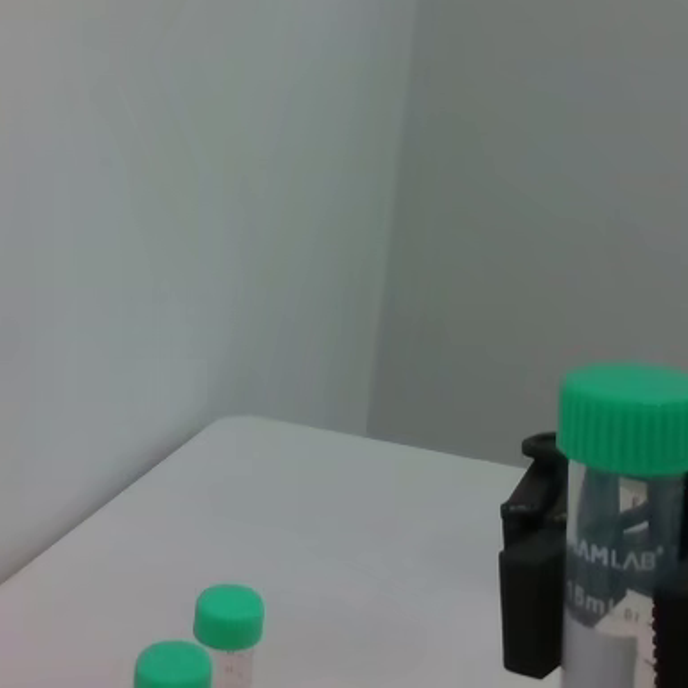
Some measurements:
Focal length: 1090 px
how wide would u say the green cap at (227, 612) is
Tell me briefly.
About 2.1 cm.
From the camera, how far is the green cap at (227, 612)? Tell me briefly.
Close to 33.9 cm.
